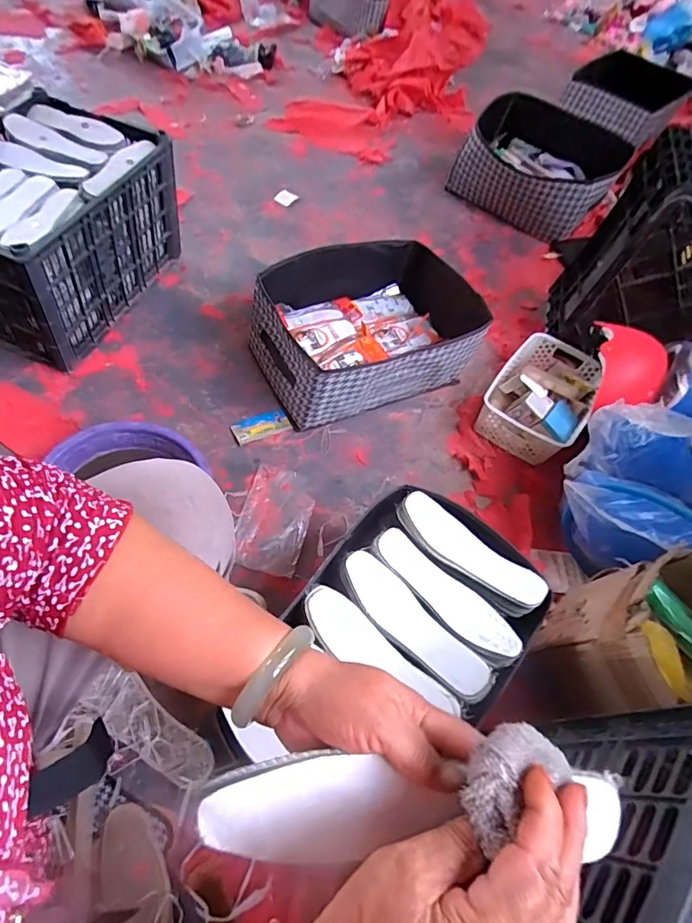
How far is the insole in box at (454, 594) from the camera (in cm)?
67.7
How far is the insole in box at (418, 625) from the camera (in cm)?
63.9
